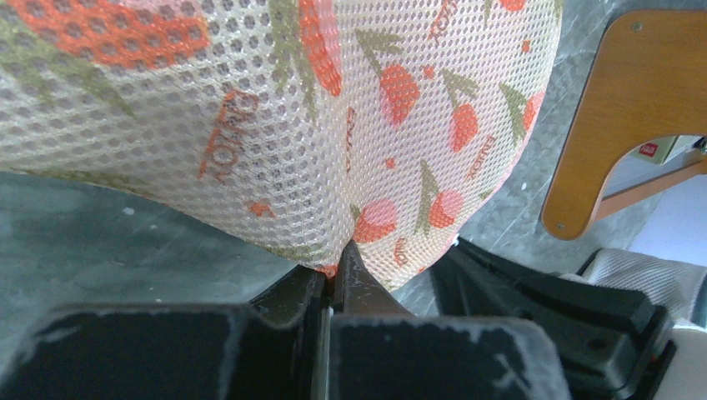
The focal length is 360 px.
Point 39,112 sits 2.8 in from the camera.
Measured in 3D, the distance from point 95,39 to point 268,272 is 5.2 in.
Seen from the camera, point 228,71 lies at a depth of 2.9 in.
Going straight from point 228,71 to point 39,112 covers 1.5 in.
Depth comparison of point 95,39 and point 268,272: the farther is point 268,272.
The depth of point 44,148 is 3.0 in.
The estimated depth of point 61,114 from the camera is 2.8 in.
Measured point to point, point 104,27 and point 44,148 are 1.2 in apart.
